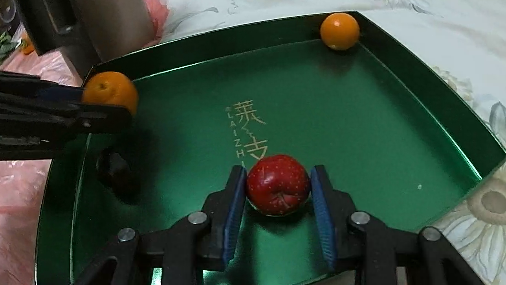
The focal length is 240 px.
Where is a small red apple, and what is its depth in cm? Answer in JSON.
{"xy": [277, 186], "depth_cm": 10.5}
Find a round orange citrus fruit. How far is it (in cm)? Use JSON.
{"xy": [340, 28], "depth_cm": 22.1}
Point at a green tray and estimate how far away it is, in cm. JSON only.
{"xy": [226, 98], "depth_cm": 19.5}
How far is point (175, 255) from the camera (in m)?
0.06
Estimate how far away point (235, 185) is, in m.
0.10
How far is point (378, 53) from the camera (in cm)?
22.7
